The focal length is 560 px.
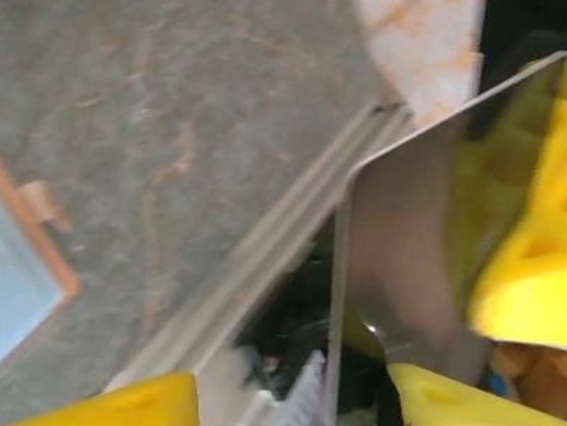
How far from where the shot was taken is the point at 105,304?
323mm

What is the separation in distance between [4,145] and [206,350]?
18.8 cm

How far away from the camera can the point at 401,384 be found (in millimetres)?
83

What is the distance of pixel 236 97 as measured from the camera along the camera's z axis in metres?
0.432

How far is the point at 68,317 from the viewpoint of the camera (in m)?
0.303

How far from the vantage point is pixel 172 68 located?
1.242ft

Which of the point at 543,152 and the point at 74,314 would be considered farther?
the point at 74,314

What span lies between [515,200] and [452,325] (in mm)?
26

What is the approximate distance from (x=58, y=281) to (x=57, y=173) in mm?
58

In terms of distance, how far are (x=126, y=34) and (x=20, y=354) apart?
19.8cm

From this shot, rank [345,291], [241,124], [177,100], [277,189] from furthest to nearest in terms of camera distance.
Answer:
1. [277,189]
2. [241,124]
3. [177,100]
4. [345,291]

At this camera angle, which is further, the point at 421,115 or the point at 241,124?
the point at 421,115

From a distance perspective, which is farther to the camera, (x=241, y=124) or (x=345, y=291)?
(x=241, y=124)

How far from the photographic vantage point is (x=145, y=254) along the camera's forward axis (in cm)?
34.9

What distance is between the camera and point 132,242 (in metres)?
0.341

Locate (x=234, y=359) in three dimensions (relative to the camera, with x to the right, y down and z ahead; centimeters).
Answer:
(-3.5, 10.5, 40.5)

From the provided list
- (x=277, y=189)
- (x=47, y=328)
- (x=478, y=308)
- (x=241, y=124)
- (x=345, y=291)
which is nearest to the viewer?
(x=345, y=291)

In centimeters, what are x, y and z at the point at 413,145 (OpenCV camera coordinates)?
(1.8, -0.9, 7.6)

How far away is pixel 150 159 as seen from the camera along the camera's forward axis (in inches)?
14.07

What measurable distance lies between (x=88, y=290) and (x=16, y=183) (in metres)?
0.071

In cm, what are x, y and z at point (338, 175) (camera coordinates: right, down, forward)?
(5.4, -3.7, 54.9)

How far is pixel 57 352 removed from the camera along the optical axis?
0.972ft

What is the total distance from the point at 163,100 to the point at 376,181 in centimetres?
32.0
